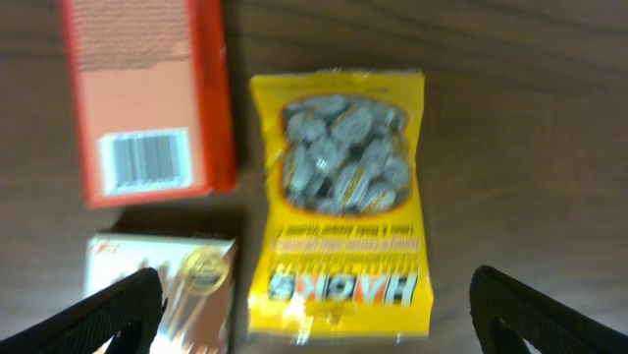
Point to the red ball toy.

Not in this picture

pointing line of jaws within 1cm of the yellow snack pack at (338,197)

Nope

Where in the image can you see an orange-red carton?

(147,98)

